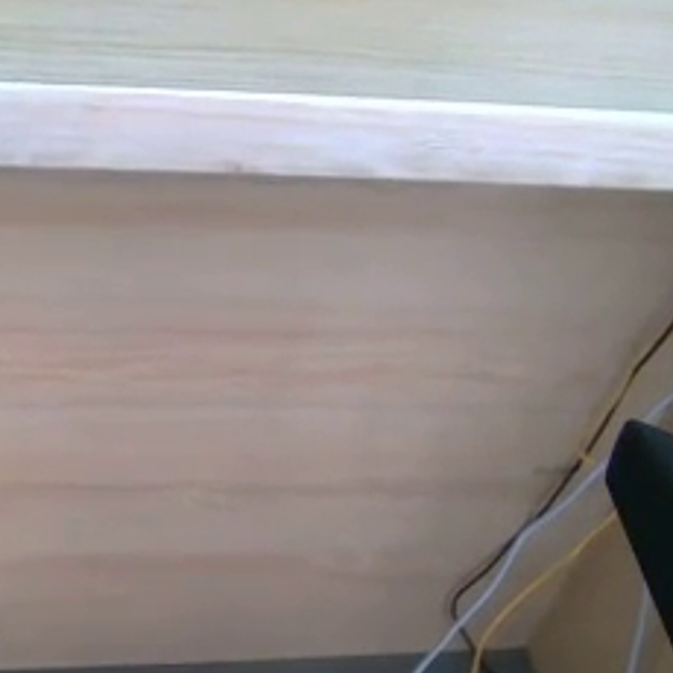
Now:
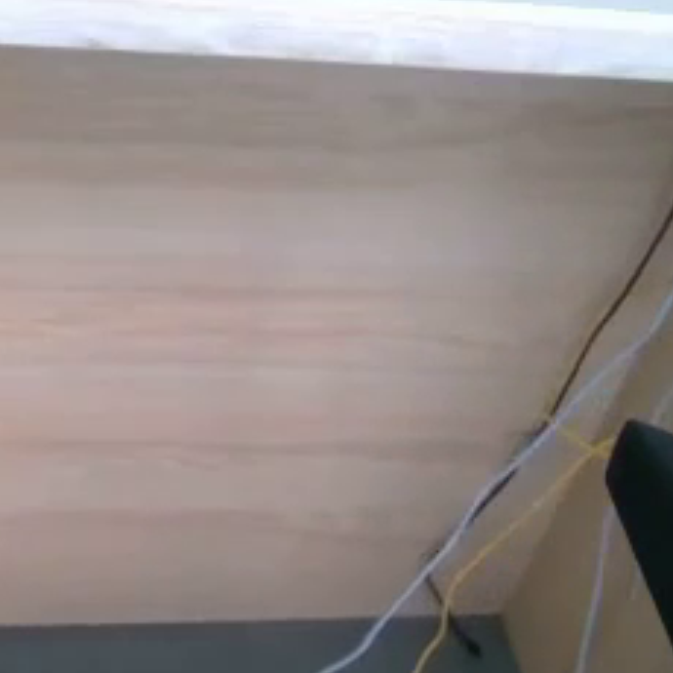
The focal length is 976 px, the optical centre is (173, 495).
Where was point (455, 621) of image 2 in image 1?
[483, 659]
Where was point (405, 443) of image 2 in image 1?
[436, 482]
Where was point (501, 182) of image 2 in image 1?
[546, 220]
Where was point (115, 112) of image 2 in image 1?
hidden
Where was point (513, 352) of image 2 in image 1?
[551, 390]
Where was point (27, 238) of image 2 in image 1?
[49, 283]
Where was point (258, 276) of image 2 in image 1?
[290, 318]
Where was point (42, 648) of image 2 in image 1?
out of view
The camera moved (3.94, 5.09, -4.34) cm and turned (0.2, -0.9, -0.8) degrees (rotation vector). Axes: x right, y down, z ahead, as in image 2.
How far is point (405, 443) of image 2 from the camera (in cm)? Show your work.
In image 1: (436, 482)
Lens distortion: small
Without the rotation = (436, 482) rotated by (-0.2, 0.9, 0.8) degrees = (453, 489)
Disparity in x = 453 − 405 = 48 px
Pixels from centre = 453 − 173 = 280 px
Depth = (focal length × move right − pixels from centre × move ahead) / disparity = (976 × 3.94 − 280 × (-4.34)) / 48 = (3845.44 − (-1215.2)) / 48 = 5060.64 / 48 = 105.4 cm
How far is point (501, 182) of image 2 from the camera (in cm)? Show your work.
In image 1: (546, 220)
Lens distortion: small
Without the rotation = (546, 220) rotated by (-0.2, 0.9, 0.8) degrees = (567, 227)
Disparity in x = 567 − 501 = 66 px
Pixels from centre = 567 − 173 = 394 px
Depth = (focal length × move right − pixels from centre × move ahead) / disparity = (976 × 3.94 − 394 × (-4.34)) / 66 = (3845.44 − (-1709.96)) / 66 = 5555.4 / 66 = 84.2 cm
